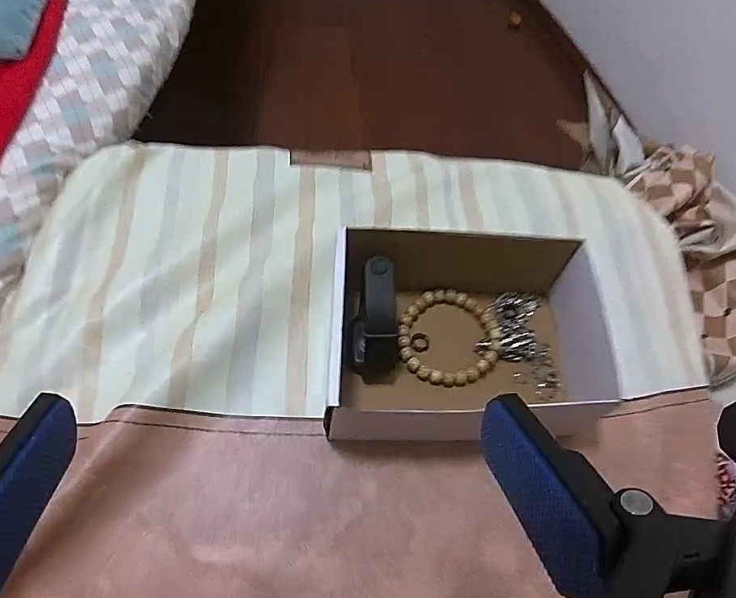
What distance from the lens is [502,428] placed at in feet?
0.367

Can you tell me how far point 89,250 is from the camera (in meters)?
0.352

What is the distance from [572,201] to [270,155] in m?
0.286

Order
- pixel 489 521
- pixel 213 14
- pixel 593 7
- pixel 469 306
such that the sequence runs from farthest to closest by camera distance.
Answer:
pixel 213 14, pixel 593 7, pixel 469 306, pixel 489 521

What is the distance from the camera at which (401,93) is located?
3.965 ft

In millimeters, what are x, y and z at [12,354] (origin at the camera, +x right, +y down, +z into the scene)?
(-261, 48, 298)

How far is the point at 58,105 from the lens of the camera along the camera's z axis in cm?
42.1

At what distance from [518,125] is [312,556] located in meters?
1.181

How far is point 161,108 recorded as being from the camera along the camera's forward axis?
3.609ft

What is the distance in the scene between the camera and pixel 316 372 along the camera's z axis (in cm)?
33.0

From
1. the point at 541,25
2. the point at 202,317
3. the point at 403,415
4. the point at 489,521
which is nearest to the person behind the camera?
the point at 403,415

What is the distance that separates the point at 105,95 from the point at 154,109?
725 mm

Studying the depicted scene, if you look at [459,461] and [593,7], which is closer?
[459,461]

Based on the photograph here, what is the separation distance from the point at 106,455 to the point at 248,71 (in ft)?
3.935

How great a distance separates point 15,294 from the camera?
32.5cm

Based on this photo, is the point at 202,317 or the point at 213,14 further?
the point at 213,14

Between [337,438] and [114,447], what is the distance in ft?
0.459

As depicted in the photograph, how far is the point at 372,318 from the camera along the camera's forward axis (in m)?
0.302

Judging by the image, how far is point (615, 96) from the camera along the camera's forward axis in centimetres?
119.2

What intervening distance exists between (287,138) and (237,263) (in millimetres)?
806

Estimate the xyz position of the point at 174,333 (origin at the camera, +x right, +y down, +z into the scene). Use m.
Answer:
(-0.133, 0.026, 0.324)

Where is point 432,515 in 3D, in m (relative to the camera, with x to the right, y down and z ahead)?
(0.045, 0.136, 0.290)

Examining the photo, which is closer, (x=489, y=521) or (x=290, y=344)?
(x=489, y=521)
